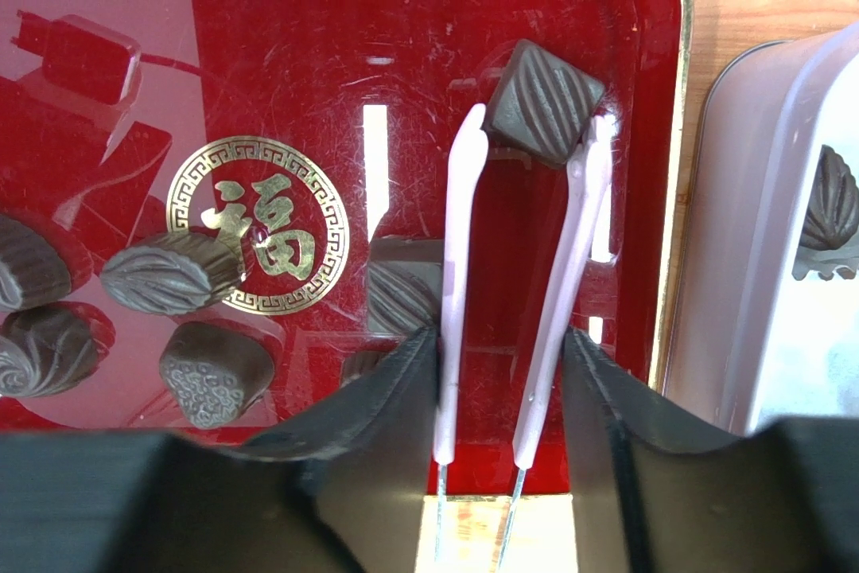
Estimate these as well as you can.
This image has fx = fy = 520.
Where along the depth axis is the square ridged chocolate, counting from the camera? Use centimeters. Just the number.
12
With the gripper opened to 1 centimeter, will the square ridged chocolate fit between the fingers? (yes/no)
no
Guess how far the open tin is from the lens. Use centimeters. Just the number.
12
